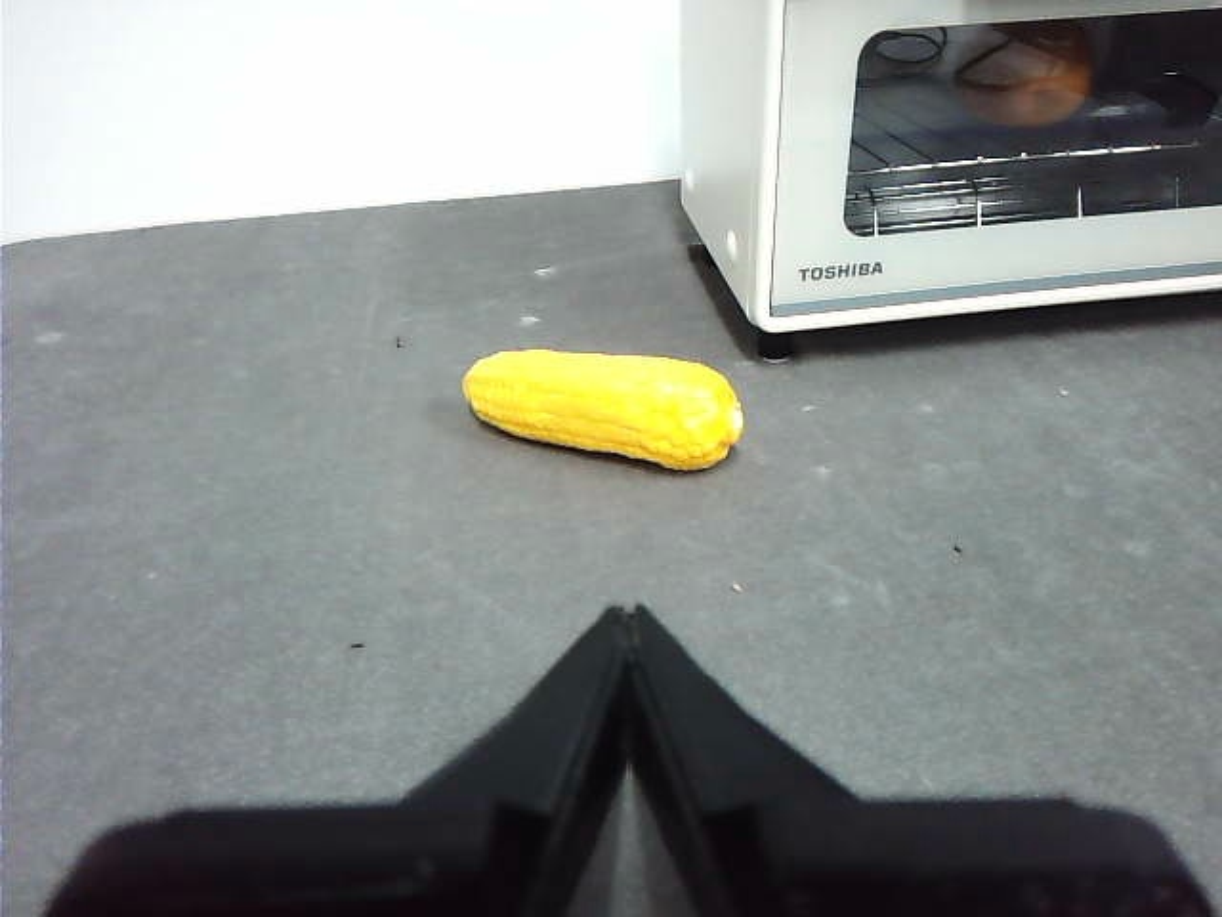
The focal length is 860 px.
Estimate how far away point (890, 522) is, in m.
0.34
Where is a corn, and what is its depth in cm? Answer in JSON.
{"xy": [669, 411], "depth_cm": 35.1}
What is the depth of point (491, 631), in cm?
29.7
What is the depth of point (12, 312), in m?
0.56
